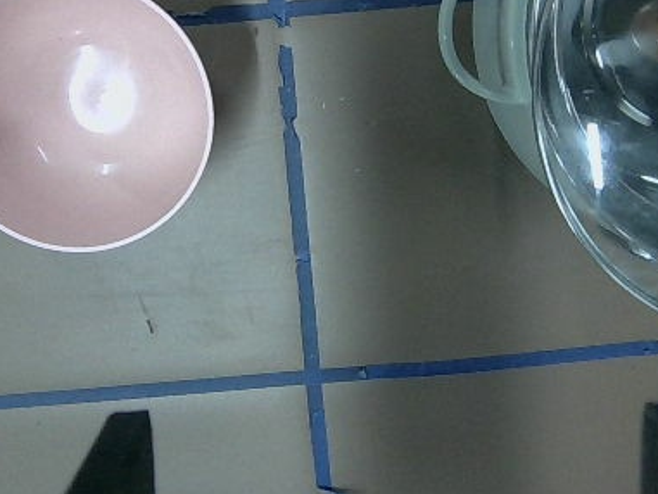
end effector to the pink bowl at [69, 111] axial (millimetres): 327
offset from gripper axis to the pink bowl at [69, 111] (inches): 6.7 left and 1.5 up
